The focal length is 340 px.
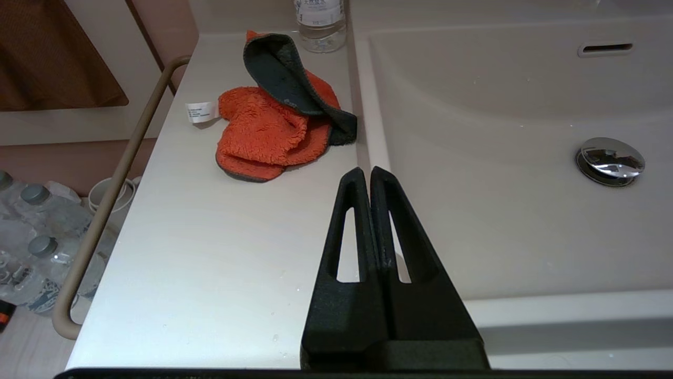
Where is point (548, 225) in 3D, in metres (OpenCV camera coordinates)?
(0.222, 0.031, 0.357)

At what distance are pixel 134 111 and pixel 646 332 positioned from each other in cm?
76.4

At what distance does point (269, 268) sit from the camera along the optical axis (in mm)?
279

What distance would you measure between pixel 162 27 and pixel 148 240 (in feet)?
1.267

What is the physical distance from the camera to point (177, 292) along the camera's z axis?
0.885ft

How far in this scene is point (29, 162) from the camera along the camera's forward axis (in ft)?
2.489

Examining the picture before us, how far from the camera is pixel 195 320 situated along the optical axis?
255 mm

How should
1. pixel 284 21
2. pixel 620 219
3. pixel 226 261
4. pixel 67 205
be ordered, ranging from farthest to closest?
pixel 67 205 > pixel 284 21 > pixel 620 219 > pixel 226 261

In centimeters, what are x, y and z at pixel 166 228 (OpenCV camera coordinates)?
(-15.4, 3.0, 30.8)

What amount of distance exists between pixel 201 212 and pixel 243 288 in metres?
0.091

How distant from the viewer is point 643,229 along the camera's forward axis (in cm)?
35.6

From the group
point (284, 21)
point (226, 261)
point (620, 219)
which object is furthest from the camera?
point (284, 21)

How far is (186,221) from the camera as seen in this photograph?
0.311 metres

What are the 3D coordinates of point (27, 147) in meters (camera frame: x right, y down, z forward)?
(-0.651, -0.101, 0.715)

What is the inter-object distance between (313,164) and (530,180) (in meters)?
0.255

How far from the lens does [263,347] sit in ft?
0.793

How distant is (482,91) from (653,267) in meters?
0.262

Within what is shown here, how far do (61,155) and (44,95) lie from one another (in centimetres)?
22.5

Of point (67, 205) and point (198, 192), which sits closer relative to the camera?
point (198, 192)

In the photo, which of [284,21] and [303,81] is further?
[284,21]

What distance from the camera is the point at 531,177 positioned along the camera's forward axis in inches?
15.72

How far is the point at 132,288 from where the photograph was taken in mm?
274

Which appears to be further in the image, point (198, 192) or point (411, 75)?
point (411, 75)
